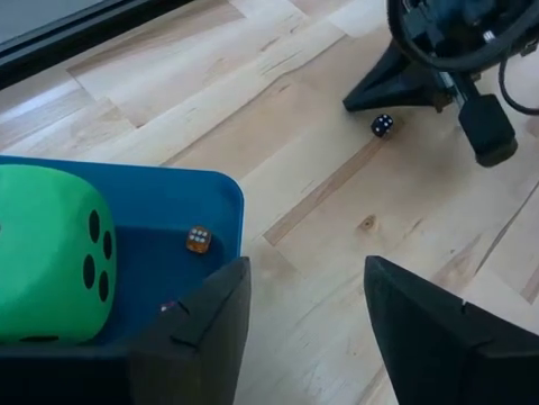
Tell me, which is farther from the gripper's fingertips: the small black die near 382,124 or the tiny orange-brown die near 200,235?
The small black die.
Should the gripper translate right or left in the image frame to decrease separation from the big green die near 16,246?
Left.
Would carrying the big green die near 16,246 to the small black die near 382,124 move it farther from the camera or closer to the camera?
Farther.
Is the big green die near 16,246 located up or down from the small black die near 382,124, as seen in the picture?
Down.
